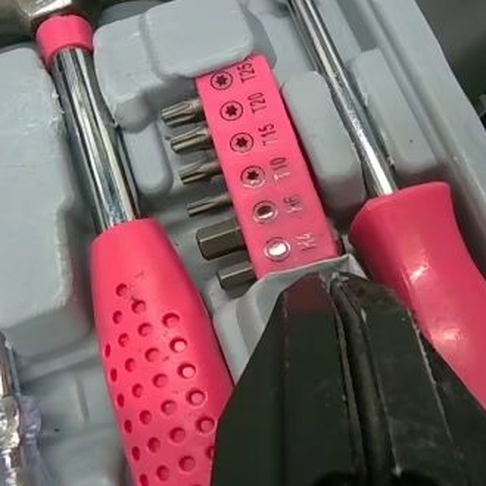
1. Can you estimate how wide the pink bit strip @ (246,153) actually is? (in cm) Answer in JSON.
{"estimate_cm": 1.5}
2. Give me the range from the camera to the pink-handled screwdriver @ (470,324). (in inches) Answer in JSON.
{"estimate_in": 3.7}
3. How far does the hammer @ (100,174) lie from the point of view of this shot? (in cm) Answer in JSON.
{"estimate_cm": 11.4}
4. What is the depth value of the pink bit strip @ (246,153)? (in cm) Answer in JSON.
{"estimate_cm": 11.3}
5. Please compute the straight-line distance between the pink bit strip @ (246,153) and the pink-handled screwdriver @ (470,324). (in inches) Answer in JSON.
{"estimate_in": 2.0}
